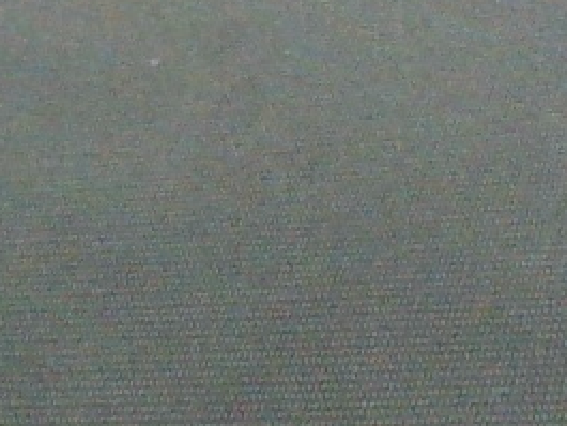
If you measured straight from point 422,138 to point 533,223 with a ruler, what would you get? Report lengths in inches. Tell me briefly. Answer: Between point 422,138 and point 533,223, the distance is 1.8 inches.
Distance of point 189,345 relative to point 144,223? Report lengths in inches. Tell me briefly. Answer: Measured point to point, point 144,223 and point 189,345 are 1.9 inches apart.
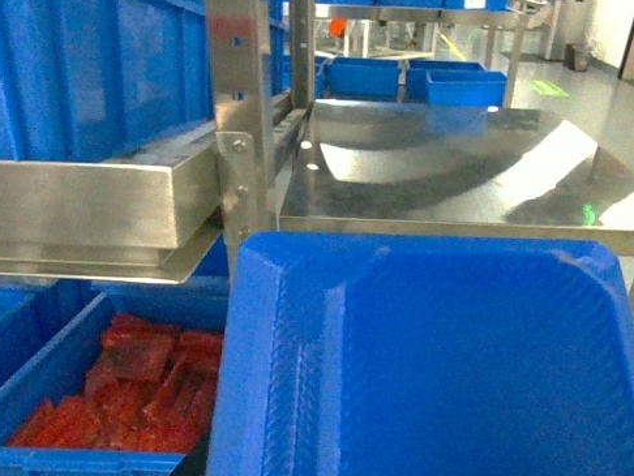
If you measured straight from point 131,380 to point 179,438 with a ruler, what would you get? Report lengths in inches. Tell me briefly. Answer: Between point 131,380 and point 179,438, the distance is 7.3 inches.
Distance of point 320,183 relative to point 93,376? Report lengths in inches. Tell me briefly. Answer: Measured point to point, point 93,376 and point 320,183 are 22.1 inches apart.
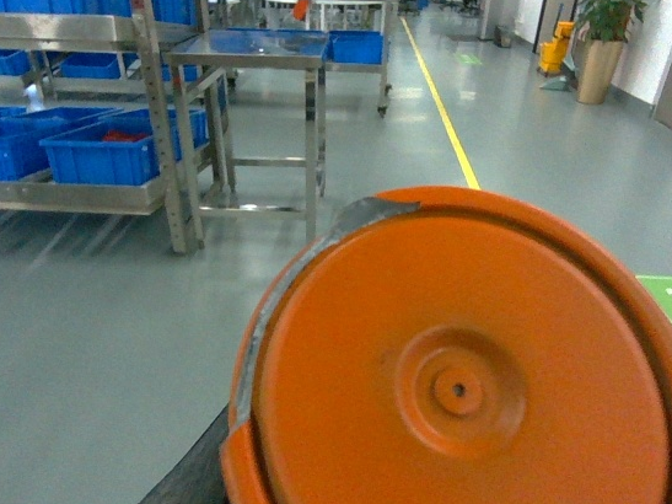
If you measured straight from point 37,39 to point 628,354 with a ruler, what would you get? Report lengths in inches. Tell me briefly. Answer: Between point 37,39 and point 628,354, the distance is 70.8 inches.
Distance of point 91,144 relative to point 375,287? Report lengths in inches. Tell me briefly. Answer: Measured point to point, point 375,287 and point 91,144 are 73.0 inches apart.
